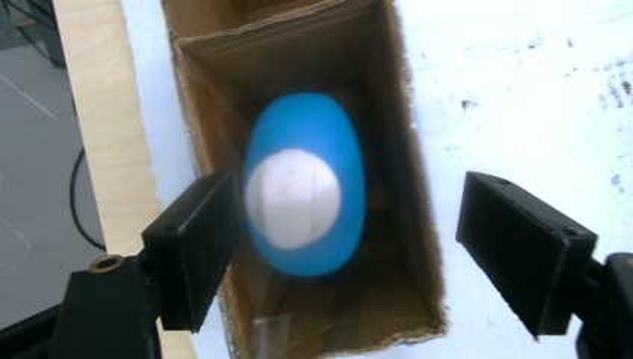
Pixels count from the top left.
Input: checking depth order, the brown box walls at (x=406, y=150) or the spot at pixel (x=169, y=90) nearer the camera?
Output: brown box walls at (x=406, y=150)
